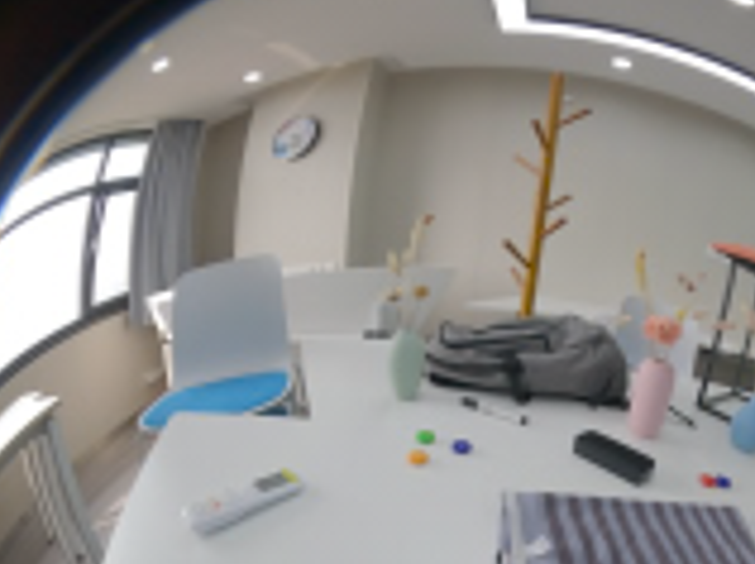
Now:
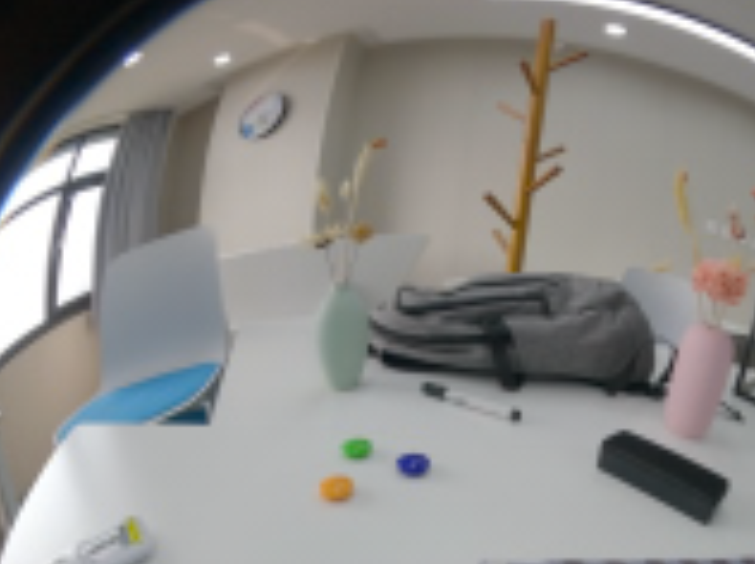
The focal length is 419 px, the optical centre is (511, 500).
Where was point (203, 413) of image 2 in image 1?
[285, 410]
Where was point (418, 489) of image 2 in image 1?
[466, 461]
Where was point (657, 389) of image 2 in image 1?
[627, 403]
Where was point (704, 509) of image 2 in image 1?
[636, 476]
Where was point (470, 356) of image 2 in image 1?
[494, 378]
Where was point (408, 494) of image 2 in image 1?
[460, 464]
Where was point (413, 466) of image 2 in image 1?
[461, 447]
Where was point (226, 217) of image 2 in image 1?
[263, 232]
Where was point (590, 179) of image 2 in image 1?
[599, 207]
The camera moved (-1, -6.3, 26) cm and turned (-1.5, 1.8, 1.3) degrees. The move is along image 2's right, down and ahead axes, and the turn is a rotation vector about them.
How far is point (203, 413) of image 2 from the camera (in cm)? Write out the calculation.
Same point in image 1: (285, 410)
Lens distortion: too large to triangulate
Depth by eye ~ 60.5 cm
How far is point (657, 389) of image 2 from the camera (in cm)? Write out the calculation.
Same point in image 1: (627, 403)
Lens distortion: too large to triangulate
Depth by eye ~ 64.4 cm
